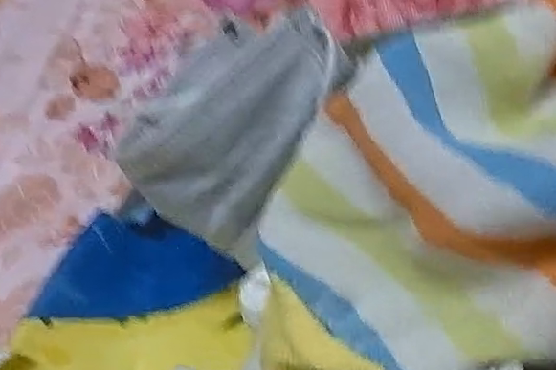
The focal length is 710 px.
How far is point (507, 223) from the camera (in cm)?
14.1
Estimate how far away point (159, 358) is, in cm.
29.3
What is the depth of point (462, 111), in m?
0.160
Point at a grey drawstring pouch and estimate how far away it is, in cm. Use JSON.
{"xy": [210, 149], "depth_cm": 24.3}
